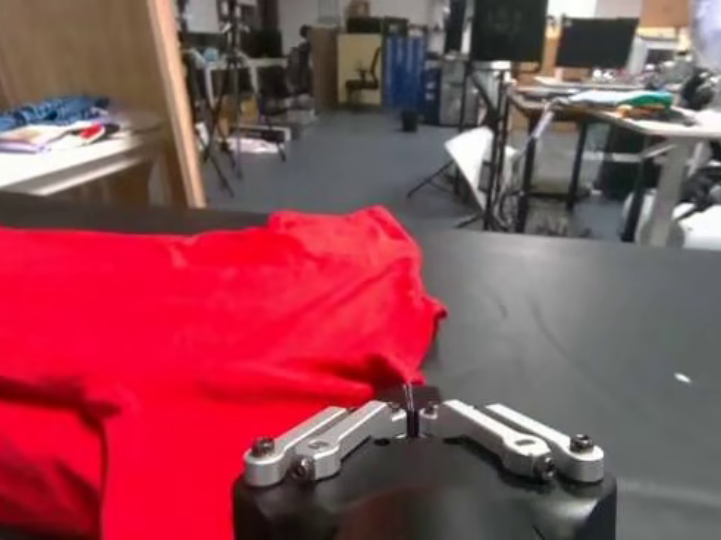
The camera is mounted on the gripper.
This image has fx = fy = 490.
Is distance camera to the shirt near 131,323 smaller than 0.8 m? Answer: Yes
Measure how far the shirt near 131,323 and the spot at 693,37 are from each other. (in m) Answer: 1.516
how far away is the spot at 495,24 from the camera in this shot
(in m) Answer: 1.957
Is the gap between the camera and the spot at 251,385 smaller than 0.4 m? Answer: Yes
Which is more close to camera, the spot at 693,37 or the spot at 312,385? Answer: spot at 312,385
